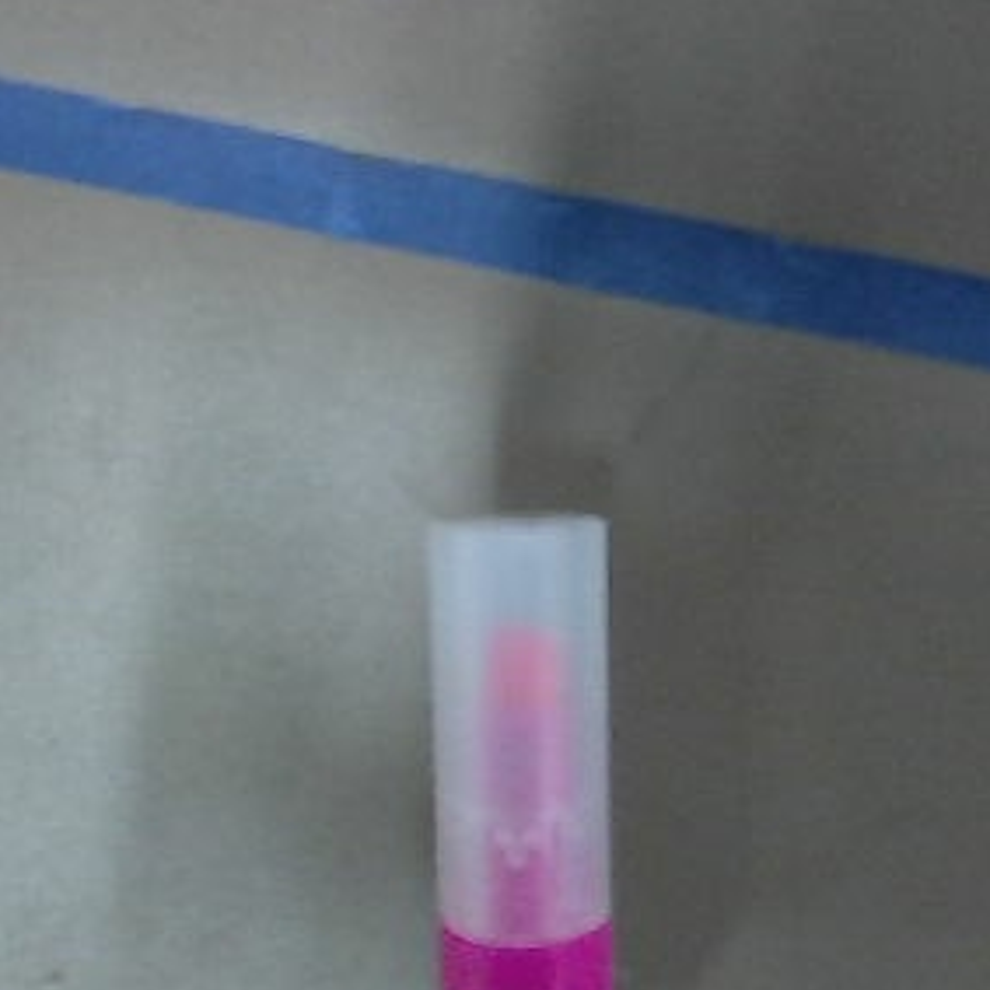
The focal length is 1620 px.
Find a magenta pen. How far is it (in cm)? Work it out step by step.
Position in the image: (515, 578)
Endpoints: (442, 979), (610, 976)
Apparent span = √((610 - 442)² + (979 - 976)²) = 168 px
Real span ≈ 1.5 cm
Distance from the camera = focal length · real span / apparent span = 1620 · 1.5 / 168 = 14.5 cm
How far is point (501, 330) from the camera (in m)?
0.186
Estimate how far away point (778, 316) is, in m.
0.184
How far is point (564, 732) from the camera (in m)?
0.144
